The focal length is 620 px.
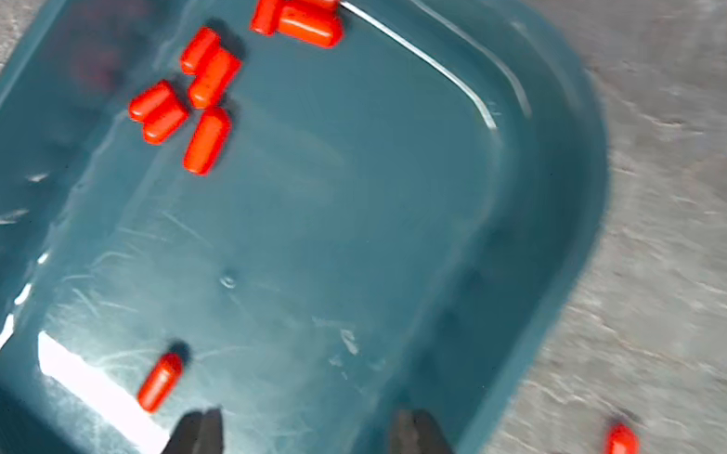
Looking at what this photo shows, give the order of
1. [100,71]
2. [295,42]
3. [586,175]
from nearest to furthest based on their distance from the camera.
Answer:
1. [586,175]
2. [100,71]
3. [295,42]

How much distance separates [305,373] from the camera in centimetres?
24.3

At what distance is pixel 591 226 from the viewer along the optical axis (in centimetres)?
17.6

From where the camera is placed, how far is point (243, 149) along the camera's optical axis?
0.767 feet

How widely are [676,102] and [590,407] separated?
10.6 cm

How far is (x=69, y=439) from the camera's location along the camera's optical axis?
245mm

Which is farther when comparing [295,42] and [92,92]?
[295,42]

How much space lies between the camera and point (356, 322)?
0.241 metres

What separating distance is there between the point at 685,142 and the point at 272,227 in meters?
0.153

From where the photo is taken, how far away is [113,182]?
234 mm

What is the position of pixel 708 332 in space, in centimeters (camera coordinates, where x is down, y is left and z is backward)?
(3.2, -12.0, -24.6)

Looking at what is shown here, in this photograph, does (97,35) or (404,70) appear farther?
(404,70)

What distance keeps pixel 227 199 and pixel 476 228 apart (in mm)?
93

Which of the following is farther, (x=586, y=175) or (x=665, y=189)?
(x=665, y=189)

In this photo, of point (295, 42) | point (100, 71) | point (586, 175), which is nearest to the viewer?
point (586, 175)

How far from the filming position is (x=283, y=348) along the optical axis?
24.2 cm

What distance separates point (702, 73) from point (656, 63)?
0.63 inches

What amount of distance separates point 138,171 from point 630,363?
0.191 meters

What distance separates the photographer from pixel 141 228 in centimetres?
23.7

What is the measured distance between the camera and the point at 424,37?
22.9 cm

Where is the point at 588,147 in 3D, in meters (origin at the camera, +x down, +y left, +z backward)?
(-0.021, -0.059, -0.173)

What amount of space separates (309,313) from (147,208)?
2.83 inches

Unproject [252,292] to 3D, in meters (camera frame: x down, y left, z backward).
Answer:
(0.022, 0.042, -0.240)
